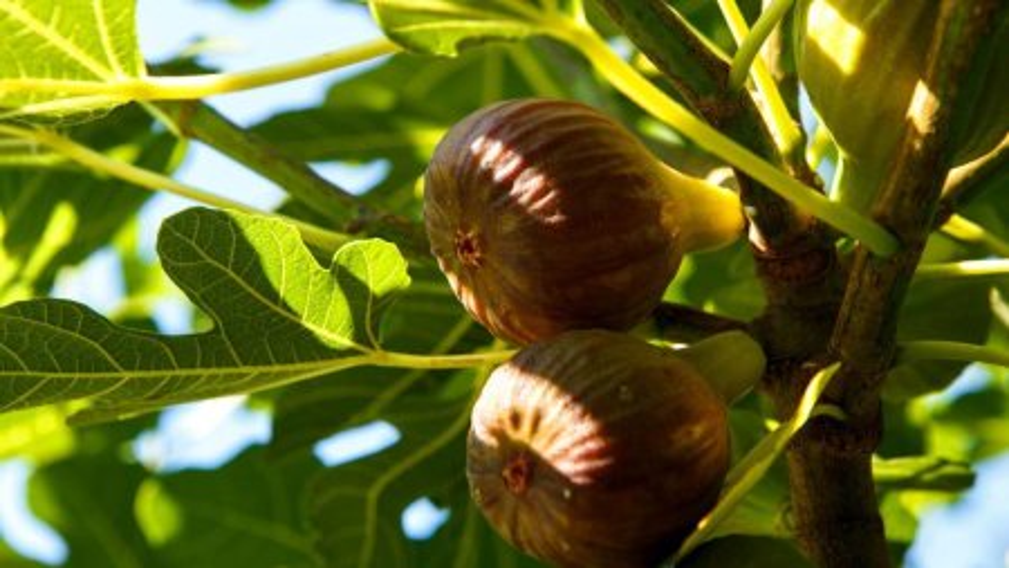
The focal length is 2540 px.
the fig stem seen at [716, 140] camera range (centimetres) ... 45.4
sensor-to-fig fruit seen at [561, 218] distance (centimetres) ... 47.4
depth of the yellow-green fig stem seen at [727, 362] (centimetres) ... 49.6
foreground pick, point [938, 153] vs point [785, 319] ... point [938, 153]
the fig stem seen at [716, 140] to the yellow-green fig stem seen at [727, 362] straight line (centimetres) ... 5.9
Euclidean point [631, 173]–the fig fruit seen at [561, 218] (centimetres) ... 1.9
